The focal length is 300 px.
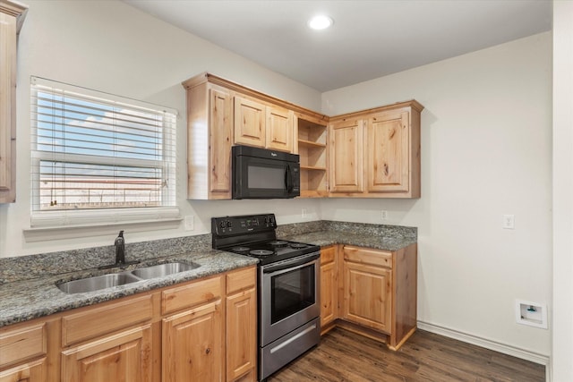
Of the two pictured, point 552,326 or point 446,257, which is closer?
point 552,326

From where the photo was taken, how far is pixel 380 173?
3070mm

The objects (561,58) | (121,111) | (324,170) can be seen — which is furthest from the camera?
(324,170)

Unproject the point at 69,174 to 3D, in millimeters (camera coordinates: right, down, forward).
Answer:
(-1385, -103, 1888)

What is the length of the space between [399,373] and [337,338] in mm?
699

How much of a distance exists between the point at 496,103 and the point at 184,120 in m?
2.78

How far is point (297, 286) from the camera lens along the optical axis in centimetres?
256

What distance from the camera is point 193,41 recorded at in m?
2.54

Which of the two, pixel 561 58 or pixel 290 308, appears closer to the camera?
pixel 561 58

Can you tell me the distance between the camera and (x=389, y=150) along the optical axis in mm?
3010

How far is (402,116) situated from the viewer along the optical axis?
9.60 feet

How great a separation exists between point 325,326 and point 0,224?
265cm

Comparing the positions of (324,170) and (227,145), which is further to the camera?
(324,170)

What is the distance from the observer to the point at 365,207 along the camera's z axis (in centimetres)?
354

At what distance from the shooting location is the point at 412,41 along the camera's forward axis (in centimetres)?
261

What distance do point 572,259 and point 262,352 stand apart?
2.05 m

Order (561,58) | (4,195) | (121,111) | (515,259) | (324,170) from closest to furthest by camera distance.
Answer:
(4,195)
(561,58)
(121,111)
(515,259)
(324,170)

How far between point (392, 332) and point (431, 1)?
2.67 metres

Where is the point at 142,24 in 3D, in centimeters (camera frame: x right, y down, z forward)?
(-108, -125, 222)

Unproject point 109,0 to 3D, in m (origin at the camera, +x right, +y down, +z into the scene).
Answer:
(-1.22, -1.32, 2.05)

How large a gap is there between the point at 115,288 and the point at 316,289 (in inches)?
66.9

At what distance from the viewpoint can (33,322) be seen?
1265 millimetres

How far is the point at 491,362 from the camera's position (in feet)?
8.14
